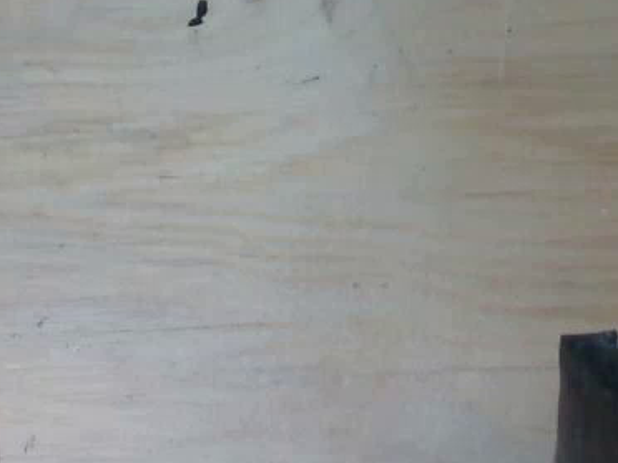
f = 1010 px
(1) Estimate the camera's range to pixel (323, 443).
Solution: 0.287 m
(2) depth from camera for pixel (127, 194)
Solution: 0.331 m
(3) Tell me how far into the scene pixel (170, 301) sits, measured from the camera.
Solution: 0.311 m
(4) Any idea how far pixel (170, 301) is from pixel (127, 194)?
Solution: 0.043 m
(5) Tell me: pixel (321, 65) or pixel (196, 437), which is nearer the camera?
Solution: Pixel (196, 437)
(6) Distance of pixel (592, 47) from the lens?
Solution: 0.356 m
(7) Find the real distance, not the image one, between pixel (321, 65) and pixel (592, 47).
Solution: 0.093 m
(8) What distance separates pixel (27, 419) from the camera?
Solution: 0.293 m
